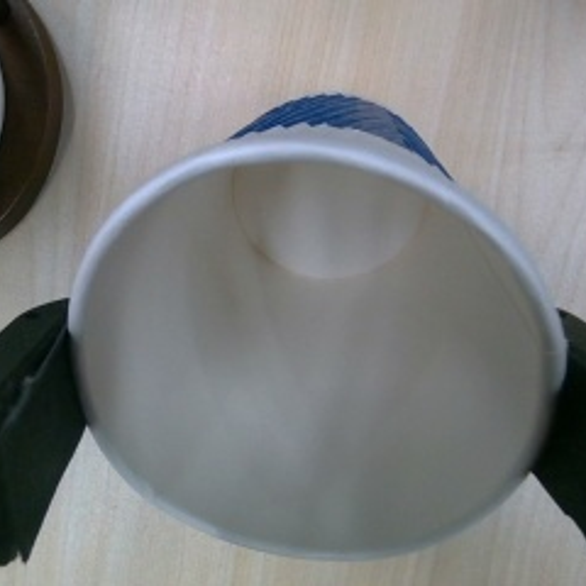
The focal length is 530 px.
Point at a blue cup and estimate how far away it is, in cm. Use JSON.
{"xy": [318, 367], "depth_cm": 11.8}
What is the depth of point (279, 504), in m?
0.09
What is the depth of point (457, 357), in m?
0.10
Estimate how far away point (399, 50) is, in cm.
16.9
